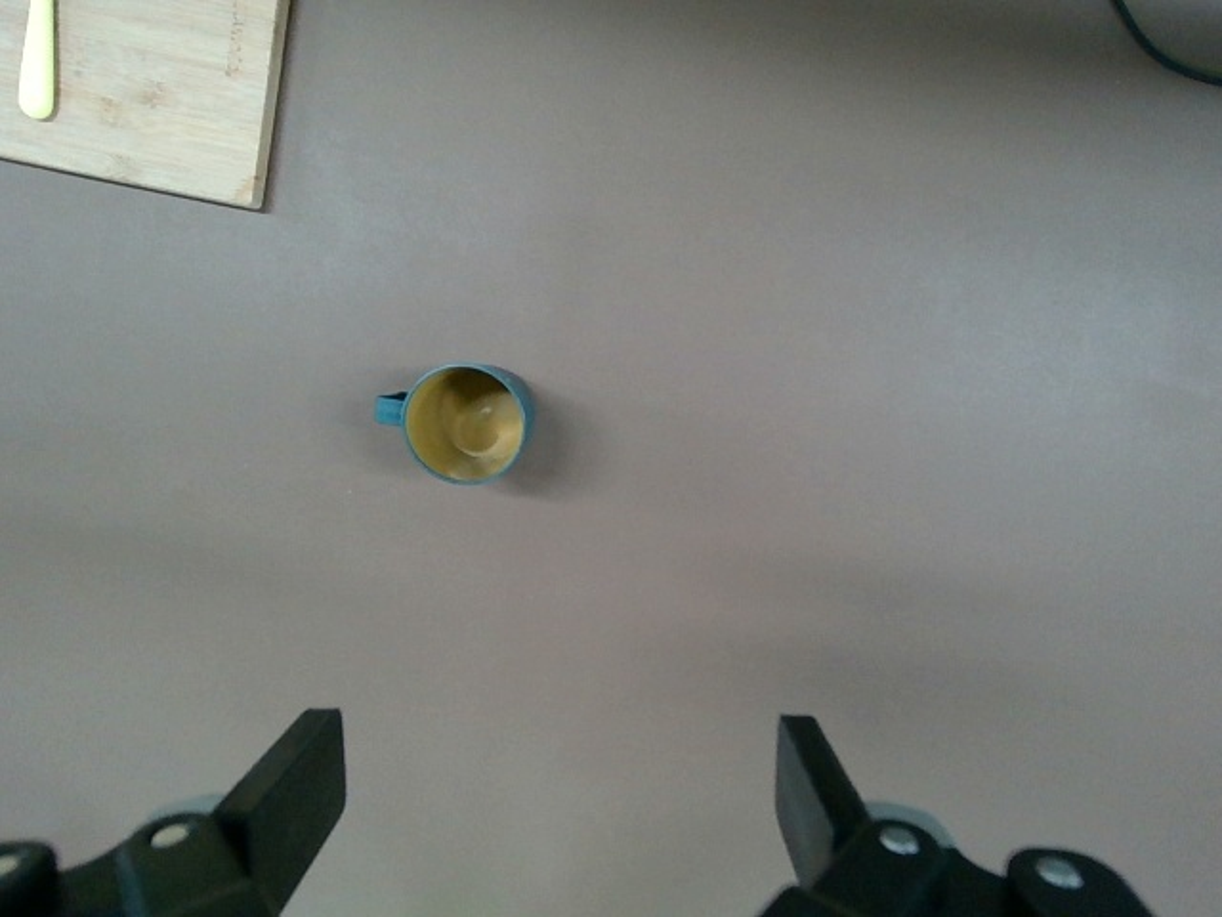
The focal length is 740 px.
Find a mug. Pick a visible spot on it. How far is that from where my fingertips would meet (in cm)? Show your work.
Where the fingertips would meet: pixel (567, 730), depth ≈ 16.4 cm
Mug: pixel (464, 423), depth ≈ 58.3 cm
Forward = object depth - fingertip depth = 58.3 - 16.4 = 41.9 cm
Right of the fingertips ≈ -10.8 cm
Down from the fingertips ≈ -9.0 cm
Distance = √(forward² + right² + down²) = √(41.9² + (-10.8)² + (-9.0)²) = 44.2 cm
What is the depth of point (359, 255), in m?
0.565
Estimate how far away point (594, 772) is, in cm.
62.5
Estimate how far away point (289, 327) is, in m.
0.573
